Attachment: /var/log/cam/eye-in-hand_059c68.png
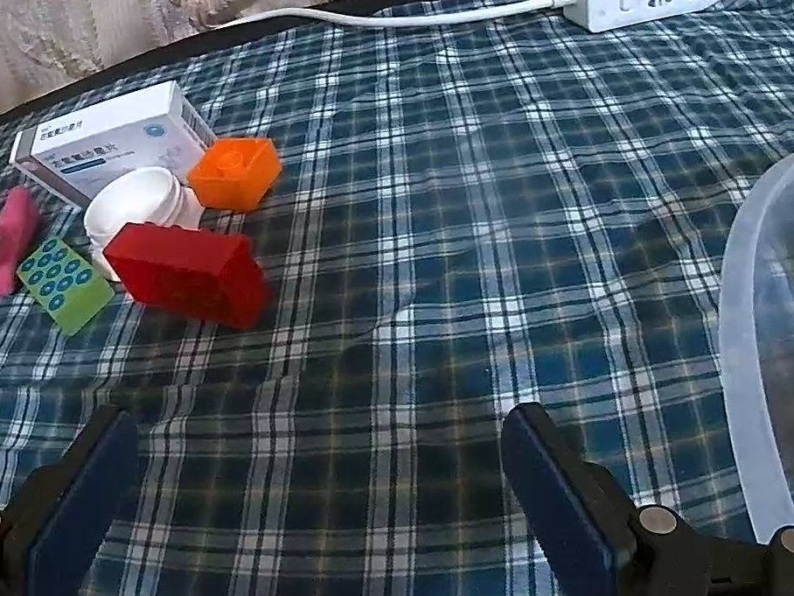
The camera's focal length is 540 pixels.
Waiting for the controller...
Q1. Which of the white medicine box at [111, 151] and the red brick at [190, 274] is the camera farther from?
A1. The white medicine box

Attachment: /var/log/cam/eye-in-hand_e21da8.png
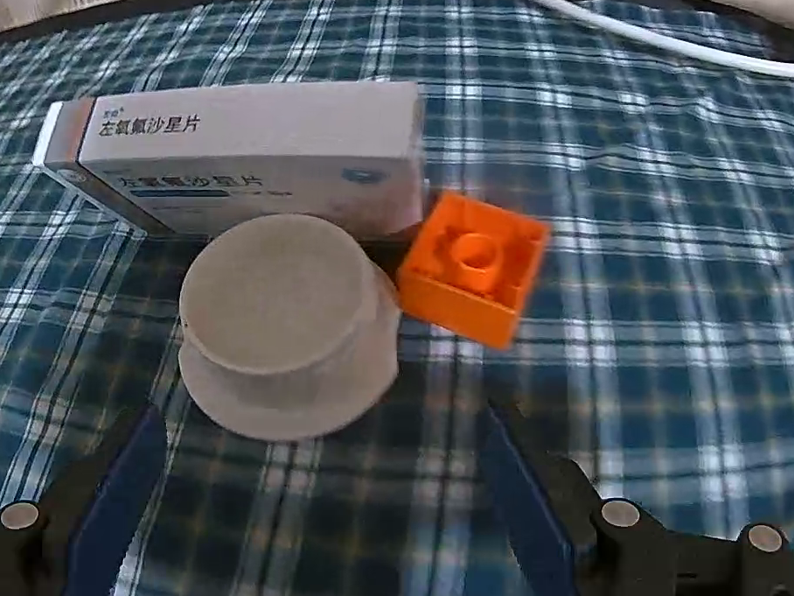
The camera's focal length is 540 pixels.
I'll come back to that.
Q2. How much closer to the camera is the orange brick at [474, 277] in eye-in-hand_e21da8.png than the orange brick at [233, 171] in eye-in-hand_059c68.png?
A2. 4.4 in

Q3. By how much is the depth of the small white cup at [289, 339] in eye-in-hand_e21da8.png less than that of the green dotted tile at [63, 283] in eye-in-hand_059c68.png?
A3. 4.0 in

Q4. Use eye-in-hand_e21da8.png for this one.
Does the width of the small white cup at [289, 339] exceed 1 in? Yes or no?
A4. Yes

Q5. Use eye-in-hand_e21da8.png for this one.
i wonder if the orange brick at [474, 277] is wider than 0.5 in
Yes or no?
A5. Yes

